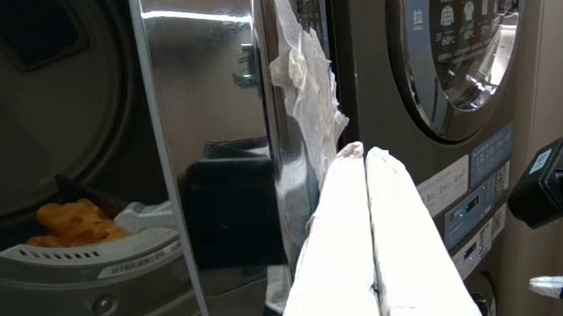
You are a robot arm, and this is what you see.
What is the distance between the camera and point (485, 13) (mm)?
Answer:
922mm
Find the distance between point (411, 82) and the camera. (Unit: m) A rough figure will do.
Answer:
0.75m
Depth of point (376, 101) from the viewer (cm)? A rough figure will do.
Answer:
72cm
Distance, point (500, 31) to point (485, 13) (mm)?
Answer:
85mm
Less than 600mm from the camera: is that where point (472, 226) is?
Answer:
no
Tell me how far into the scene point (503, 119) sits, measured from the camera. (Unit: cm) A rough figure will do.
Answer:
105cm
